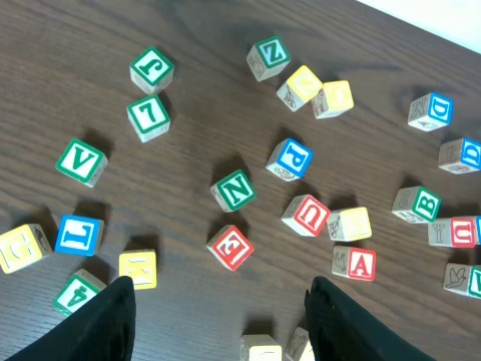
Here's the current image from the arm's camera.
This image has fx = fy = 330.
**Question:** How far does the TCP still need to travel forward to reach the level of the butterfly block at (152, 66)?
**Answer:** 244 mm

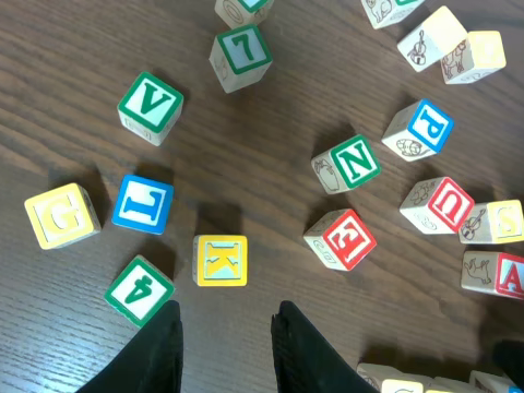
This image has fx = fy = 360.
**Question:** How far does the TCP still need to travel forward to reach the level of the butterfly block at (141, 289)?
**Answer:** 87 mm

